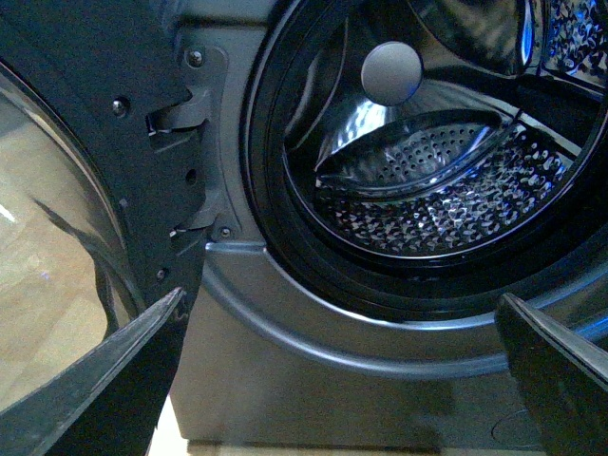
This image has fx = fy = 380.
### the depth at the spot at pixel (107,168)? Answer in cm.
Roughly 20.7 cm

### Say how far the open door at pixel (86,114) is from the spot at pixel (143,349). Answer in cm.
Roughly 15.9 cm

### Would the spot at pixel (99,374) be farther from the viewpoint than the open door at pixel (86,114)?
No

